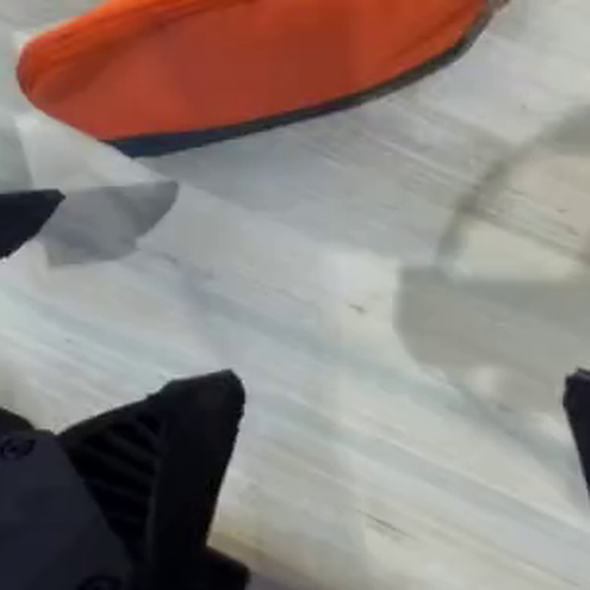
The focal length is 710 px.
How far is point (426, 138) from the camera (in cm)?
38.6
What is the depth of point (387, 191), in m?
0.397
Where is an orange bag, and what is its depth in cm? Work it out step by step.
Position in the image: (165, 76)
Opposite edges: (20, 77), (416, 77)
Size in the image = 416 - 20 = 396 px
Physical size ~ 19.4 cm
Depth = focal length * physical size / size in the image = 710 * 19.4 / 396 = 34.8 cm
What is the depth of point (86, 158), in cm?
42.9
